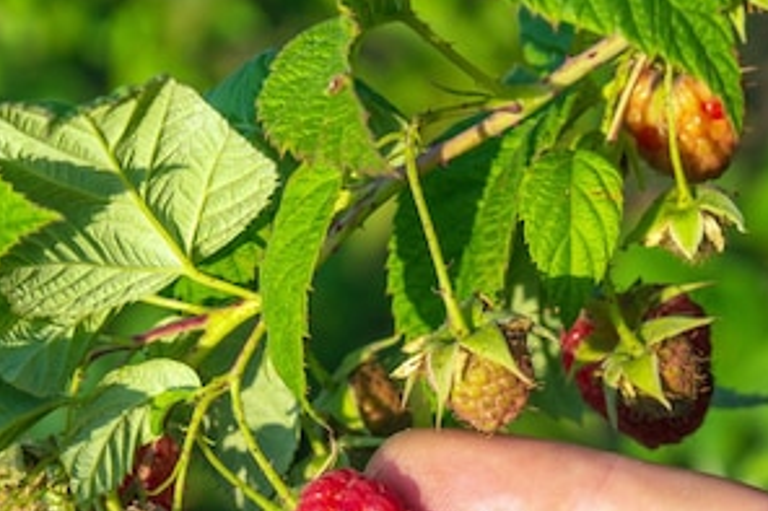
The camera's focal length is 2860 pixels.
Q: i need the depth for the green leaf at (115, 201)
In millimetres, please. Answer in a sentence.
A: The estimated depth of the green leaf at (115, 201) from the camera is 337 mm.
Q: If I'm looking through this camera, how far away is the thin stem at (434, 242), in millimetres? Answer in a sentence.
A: The camera sees the thin stem at (434, 242) at a depth of 322 mm.
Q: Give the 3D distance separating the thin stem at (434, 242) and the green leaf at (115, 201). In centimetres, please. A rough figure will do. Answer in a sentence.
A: The Euclidean distance from the thin stem at (434, 242) to the green leaf at (115, 201) measures 4 cm.
